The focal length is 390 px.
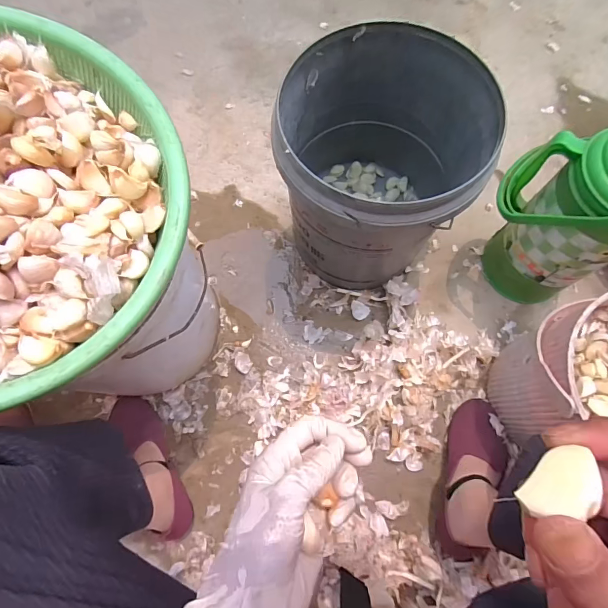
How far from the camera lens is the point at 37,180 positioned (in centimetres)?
34.1

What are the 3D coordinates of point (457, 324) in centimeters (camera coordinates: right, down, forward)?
(29.0, 3.9, 73.5)

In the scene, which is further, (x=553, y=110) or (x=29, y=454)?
(x=553, y=110)

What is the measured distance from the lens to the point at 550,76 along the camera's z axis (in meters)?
0.937

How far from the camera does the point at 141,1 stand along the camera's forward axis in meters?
0.985

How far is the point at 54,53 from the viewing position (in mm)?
382

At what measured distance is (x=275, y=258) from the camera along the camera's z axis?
770 millimetres

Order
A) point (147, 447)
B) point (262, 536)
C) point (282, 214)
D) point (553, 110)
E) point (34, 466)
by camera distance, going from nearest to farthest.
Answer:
point (262, 536)
point (34, 466)
point (147, 447)
point (282, 214)
point (553, 110)

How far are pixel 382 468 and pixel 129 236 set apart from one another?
1.784 feet

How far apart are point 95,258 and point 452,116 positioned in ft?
1.723

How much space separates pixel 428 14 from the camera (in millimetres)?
1001

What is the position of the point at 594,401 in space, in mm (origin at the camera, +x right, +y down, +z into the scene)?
(398, 134, 534)

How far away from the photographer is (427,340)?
69.9 centimetres

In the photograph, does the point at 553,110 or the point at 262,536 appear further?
the point at 553,110

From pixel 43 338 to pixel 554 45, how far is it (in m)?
1.238

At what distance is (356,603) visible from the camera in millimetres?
369

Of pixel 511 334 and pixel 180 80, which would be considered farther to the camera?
pixel 180 80

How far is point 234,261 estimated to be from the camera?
767mm

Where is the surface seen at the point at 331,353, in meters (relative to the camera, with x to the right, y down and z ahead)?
(0.050, 0.090, 0.714)

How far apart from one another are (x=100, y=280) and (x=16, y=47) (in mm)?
238

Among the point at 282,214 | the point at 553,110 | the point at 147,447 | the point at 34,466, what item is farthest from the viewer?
the point at 553,110

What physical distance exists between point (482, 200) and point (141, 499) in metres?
0.811

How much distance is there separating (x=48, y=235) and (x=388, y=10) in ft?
3.496
